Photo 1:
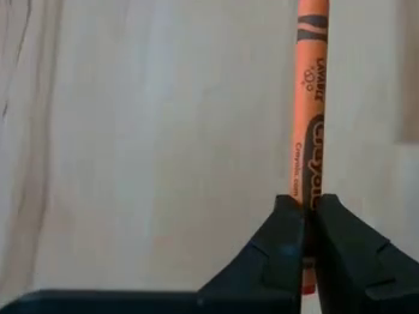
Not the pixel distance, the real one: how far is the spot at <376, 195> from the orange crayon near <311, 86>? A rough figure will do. Estimated: 6 centimeters.
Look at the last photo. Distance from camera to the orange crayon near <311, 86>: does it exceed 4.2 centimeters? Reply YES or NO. YES
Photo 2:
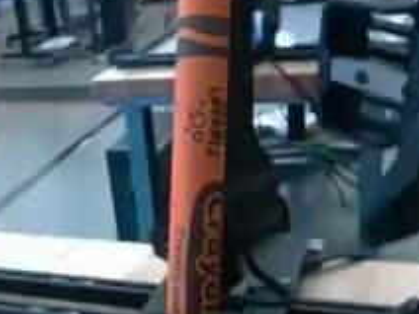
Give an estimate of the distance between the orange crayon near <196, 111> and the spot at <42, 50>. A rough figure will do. Roughly 579 centimeters.
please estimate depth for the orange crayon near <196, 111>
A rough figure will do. About 10 centimeters.
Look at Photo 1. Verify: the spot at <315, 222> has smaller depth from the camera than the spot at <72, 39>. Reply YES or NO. YES
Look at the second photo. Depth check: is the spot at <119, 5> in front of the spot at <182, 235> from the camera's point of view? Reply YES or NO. NO
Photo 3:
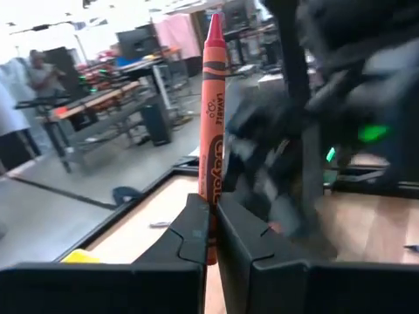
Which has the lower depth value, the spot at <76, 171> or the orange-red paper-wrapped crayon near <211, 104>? It's the orange-red paper-wrapped crayon near <211, 104>.
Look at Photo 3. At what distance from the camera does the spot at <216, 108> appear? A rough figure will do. 10 centimeters, roughly.
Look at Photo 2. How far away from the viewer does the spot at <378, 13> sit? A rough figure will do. I'd estimate 24 centimeters.
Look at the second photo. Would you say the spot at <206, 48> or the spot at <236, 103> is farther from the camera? The spot at <236, 103>, it's more distant.
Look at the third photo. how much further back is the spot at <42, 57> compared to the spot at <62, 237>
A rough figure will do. Around 152 centimeters, I think.
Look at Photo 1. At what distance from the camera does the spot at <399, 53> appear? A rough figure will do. Roughly 14 centimeters from the viewpoint.
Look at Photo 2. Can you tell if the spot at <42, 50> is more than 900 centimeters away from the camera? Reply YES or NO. NO
